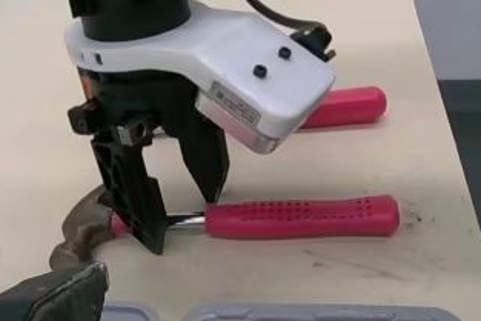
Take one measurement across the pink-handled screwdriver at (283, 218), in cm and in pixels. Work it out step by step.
Actual size: about 2.0 cm
Endpoints: (283, 201), (284, 238)
Apparent size = sqrt((284 - 283)^2 + (238 - 201)^2) = 37 px
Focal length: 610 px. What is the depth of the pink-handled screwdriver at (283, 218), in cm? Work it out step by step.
Distance from the camera = focal length * actual size / apparent size = 610 * 2.0 / 37 = 33.0 cm
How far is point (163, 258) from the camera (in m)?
0.32
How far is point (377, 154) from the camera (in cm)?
37.5
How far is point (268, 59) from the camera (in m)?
0.24
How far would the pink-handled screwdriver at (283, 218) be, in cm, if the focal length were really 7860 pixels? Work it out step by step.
Distance from the camera = focal length * actual size / apparent size = 7860 * 2.0 / 37 = 424.9 cm
